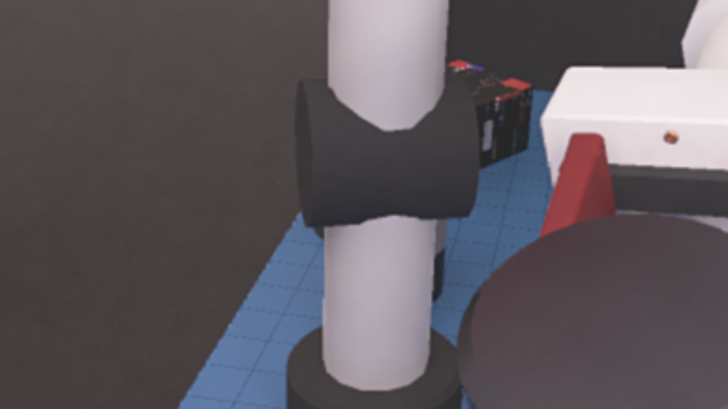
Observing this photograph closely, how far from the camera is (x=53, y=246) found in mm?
2460

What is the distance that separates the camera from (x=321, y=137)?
1.790ft

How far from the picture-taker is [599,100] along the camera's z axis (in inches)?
13.56

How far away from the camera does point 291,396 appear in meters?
0.639

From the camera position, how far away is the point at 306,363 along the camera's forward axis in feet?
2.130

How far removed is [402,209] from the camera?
1.864 feet
